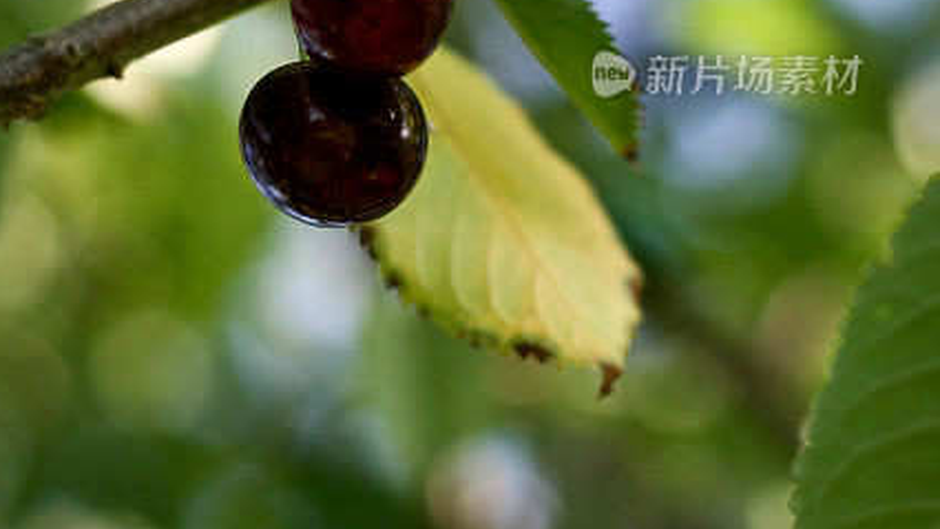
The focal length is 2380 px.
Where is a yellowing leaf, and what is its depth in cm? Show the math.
Pixel: (505, 231)
Opposite edges: (412, 76), (607, 386)
Size in pixels = √((607 - 412)² + (386 - 76)²) = 366 px
Actual size ≈ 4.9 cm
Distance = focal length × actual size / size in pixels = 2380 × 4.9 / 366 = 31.9 cm
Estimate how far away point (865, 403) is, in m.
0.257
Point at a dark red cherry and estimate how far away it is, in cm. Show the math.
Pixel: (332, 142)
Opposite edges: (242, 125), (423, 160)
Size in pixels = √((423 - 242)² + (160 - 125)²) = 184 px
Actual size ≈ 2.2 cm
Distance = focal length × actual size / size in pixels = 2380 × 2.2 / 184 = 28.5 cm
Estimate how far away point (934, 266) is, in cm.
25.8
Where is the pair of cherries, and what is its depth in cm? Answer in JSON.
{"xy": [352, 76], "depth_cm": 27.9}
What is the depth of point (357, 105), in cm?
27.8
